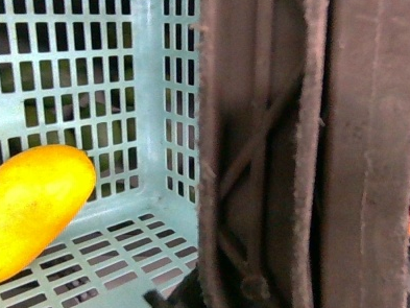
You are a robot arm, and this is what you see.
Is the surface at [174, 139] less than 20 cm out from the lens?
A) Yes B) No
B
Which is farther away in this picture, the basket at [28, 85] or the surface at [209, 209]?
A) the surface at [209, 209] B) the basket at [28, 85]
B
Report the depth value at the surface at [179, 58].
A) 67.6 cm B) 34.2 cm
B
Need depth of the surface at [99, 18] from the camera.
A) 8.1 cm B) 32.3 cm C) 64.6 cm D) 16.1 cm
B
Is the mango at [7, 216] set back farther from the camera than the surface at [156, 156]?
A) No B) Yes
A
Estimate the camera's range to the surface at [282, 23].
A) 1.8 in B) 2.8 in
B
